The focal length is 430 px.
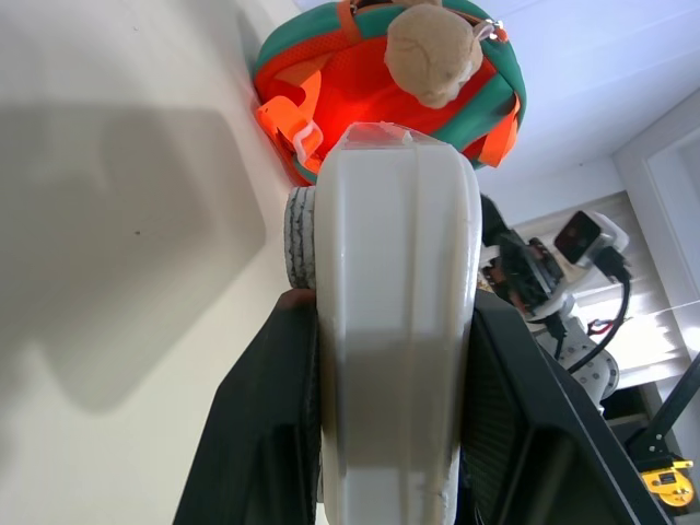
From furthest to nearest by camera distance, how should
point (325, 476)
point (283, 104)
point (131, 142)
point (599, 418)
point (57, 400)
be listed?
1. point (283, 104)
2. point (131, 142)
3. point (57, 400)
4. point (325, 476)
5. point (599, 418)

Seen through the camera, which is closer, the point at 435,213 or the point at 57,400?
the point at 435,213

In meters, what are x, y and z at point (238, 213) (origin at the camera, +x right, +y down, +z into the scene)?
(-0.071, -0.032, 0.276)

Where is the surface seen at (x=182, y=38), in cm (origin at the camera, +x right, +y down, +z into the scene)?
(-10.6, -14.2, 26.8)

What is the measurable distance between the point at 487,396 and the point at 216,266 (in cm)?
19.7

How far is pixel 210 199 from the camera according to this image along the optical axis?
250 millimetres

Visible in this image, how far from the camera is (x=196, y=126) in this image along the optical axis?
0.256m

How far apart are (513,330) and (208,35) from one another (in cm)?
31.9

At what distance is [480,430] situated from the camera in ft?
0.220

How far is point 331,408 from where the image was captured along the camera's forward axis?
7.3cm

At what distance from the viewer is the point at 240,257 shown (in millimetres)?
262

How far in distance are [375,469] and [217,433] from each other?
32 mm

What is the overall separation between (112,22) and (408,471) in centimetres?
24.1

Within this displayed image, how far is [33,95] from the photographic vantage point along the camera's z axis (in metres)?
0.156

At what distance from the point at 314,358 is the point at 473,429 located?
29 mm

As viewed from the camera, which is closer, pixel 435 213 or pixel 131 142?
pixel 435 213

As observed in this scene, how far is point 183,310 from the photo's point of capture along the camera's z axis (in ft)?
0.656

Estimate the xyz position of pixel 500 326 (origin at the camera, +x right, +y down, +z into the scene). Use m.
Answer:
(0.024, 0.010, 0.069)

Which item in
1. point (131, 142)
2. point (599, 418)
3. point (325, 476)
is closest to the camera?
point (599, 418)

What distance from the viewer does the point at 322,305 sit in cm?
7.0

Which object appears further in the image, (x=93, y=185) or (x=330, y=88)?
(x=330, y=88)

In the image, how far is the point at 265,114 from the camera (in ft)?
1.149

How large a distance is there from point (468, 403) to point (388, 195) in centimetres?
3.7
